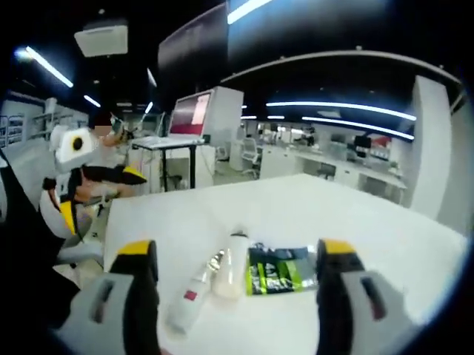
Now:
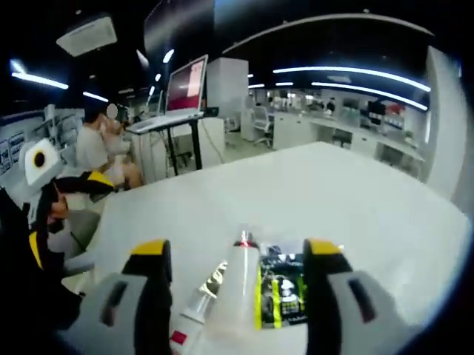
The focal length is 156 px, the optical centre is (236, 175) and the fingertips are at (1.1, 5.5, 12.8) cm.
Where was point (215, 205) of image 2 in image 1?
[210, 215]
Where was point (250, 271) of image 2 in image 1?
[242, 256]
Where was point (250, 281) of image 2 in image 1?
[242, 263]
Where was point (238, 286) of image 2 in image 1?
[233, 265]
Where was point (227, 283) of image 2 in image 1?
[225, 263]
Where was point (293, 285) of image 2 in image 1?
[274, 266]
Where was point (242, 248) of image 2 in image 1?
[239, 238]
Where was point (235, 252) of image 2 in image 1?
[232, 243]
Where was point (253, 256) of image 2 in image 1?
[245, 246]
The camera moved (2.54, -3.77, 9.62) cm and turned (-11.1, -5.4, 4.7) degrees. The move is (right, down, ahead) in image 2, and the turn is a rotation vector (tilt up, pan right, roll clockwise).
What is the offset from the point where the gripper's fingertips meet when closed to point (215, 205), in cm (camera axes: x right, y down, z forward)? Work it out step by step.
In image 1: (210, 215)
Lens distortion: small
Without the rotation = (210, 215) rotated by (11.1, 5.4, -4.7) degrees = (228, 185)
Disparity in y = 185 - 205 = -20 px
Pixels from centre = 185 - 175 = 10 px
Depth = (focal length * move down - pixels from centre * move ahead) / disparity = (156 * (-3.77) - 10 * 9.62) / (-20) = (-588.12 - 96.2) / (-20) = -684.32 / (-20) = 34.2 cm
Right of the camera ~ -4.7 cm
Down from the camera ~ 6.9 cm
Offset = (right, down, depth) - fingertips = (-4.7, 6.9, 34.2) - (1.1, 5.5, 12.8) = (-5.8, 1.4, 21.4) cm
Between the fingers? no
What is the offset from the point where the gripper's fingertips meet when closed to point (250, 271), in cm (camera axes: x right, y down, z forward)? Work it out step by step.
In image 1: (242, 256)
Lens distortion: too large to triangulate
Depth ~ 15.8 cm
Right of the camera ~ 1.7 cm
Down from the camera ~ 11.5 cm
Offset = (right, down, depth) - fingertips = (1.7, 11.5, 15.8) - (1.1, 5.5, 12.8) = (0.6, 6.0, 3.0) cm
Between the fingers? no
